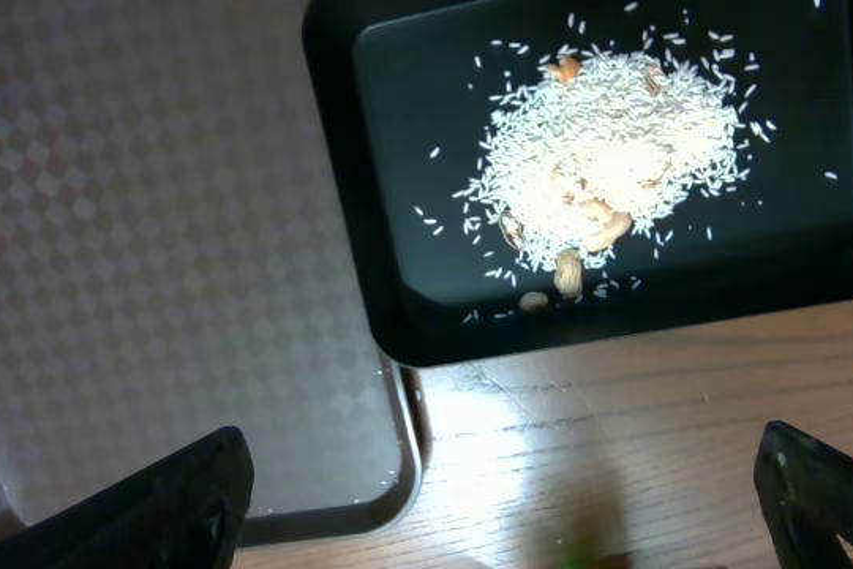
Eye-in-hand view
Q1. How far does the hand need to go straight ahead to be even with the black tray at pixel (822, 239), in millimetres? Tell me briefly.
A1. Looks like 185 mm.

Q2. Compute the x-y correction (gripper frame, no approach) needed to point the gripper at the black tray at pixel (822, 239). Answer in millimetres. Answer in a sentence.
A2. Go 174 mm right and 20 mm down.

